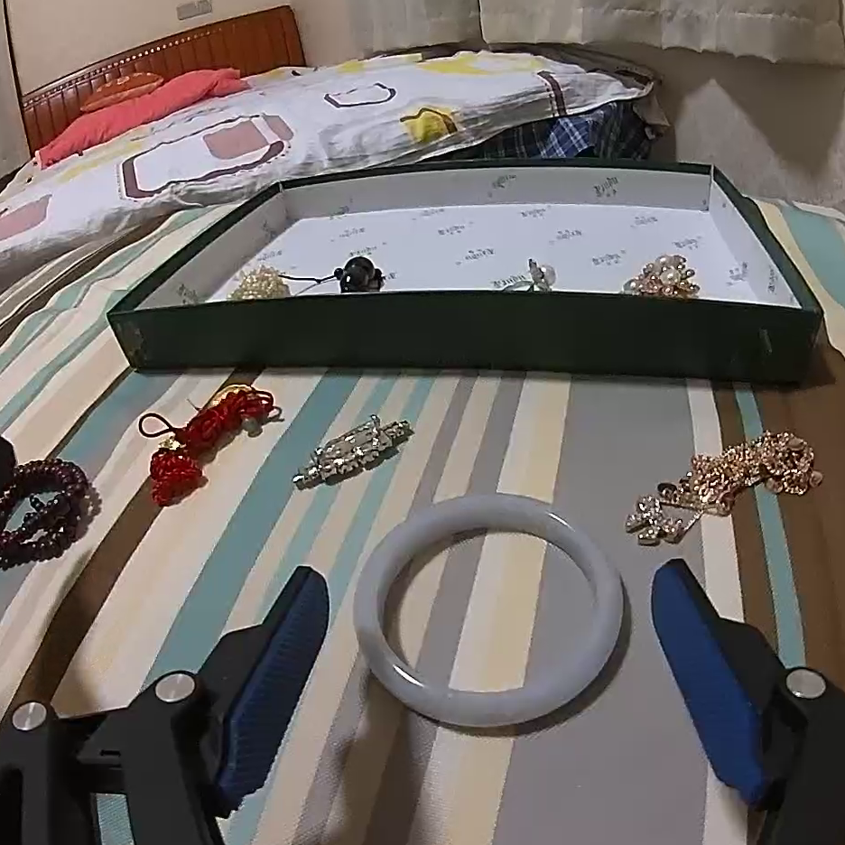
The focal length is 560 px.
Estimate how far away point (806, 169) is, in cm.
70.8
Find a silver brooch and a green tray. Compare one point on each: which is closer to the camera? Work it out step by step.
Silver brooch: at (355, 451), depth ≈ 18.6 cm
Green tray: at (468, 341), depth ≈ 21.3 cm
Compare the depths: 18.6 < 21.3
Closer to the camera: silver brooch
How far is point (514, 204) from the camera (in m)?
0.371
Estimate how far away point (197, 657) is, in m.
0.132
